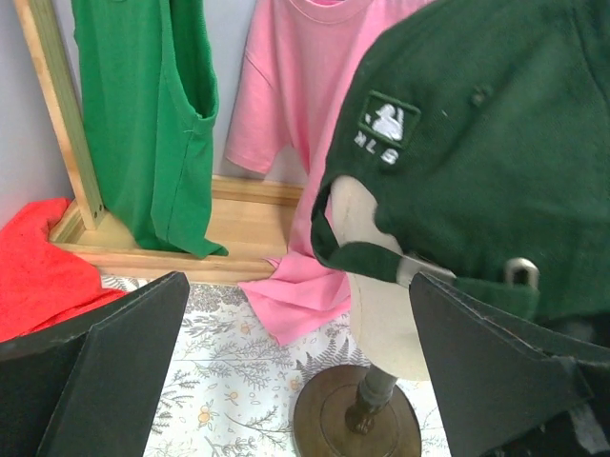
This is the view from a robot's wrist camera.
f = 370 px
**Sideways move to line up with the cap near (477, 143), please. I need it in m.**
right by 0.06

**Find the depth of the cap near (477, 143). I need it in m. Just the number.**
0.13

